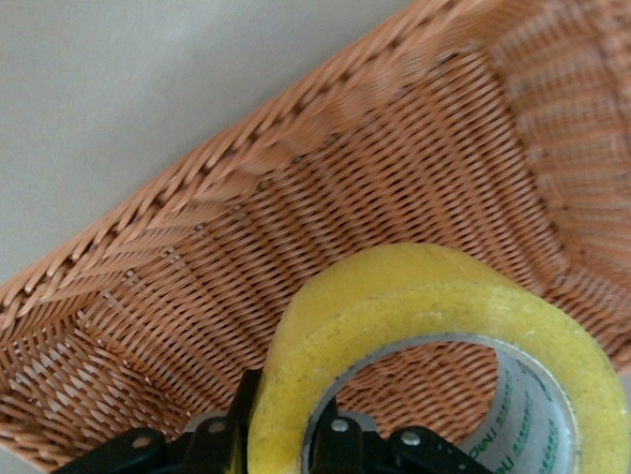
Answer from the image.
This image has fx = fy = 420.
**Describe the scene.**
A black gripper holds a roll of yellow tape over a brown woven basket. The tape's inner core is pale with green printing. The basket sits on a plain grey surface and looks empty.

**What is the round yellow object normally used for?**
It is a roll of tape, normally used for sealing boxes or sticking things together.

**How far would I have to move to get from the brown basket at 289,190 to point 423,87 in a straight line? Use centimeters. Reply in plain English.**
Somewhere around 9.5 cm.

